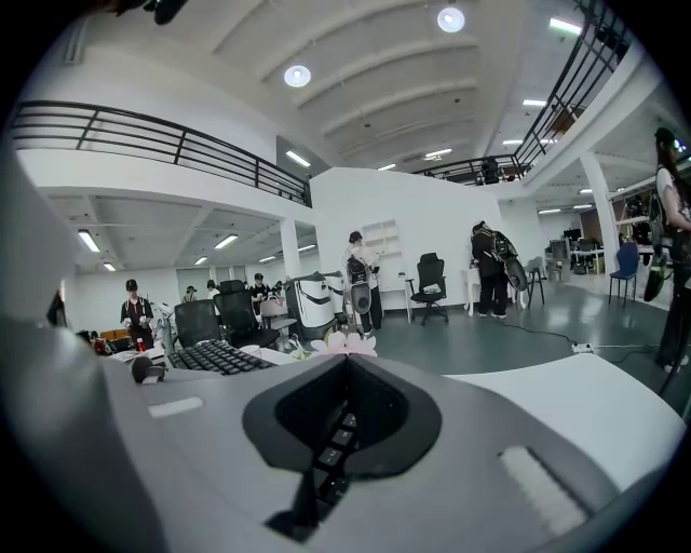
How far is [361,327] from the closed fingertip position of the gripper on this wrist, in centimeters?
274.1

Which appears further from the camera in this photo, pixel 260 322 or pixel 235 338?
pixel 260 322

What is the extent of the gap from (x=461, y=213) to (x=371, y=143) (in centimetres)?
436.2

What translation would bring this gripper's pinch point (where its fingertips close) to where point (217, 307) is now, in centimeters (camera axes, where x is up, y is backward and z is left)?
(-31.7, -142.1, 145.6)

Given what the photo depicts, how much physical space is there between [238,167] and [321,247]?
7.551 feet

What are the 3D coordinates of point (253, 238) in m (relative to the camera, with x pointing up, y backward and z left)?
(0.978, -3.984, 2.552)

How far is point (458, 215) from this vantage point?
7.942 ft

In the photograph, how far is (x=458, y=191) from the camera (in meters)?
2.374

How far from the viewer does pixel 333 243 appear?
3457mm

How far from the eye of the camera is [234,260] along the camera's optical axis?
513.6cm

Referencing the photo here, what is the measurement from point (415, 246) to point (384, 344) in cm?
175.7

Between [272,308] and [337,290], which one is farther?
[337,290]

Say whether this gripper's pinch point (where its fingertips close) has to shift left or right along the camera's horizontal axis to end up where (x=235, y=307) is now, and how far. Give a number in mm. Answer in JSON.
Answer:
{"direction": "left", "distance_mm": 1335}

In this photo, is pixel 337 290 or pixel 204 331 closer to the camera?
pixel 204 331

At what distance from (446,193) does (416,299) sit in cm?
195.6

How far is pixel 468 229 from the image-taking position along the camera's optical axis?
93.26 inches

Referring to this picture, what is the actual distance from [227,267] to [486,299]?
7496 mm

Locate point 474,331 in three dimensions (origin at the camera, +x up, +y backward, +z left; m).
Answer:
(-0.712, -1.682, -1.590)

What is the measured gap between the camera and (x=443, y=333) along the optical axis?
188.1 centimetres

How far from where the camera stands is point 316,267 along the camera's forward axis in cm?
562.8

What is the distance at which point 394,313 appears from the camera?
9.960 ft

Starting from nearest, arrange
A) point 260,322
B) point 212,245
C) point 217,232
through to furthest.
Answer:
point 260,322
point 217,232
point 212,245

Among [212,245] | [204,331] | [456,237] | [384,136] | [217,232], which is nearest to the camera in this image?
[204,331]

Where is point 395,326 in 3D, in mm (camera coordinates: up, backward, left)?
(-824, -2438, -752)

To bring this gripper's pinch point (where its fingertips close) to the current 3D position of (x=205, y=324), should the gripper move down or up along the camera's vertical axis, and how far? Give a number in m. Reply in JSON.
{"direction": "down", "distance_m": 0.491}

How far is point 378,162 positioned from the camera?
227.85 inches

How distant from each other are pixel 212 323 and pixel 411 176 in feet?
12.470
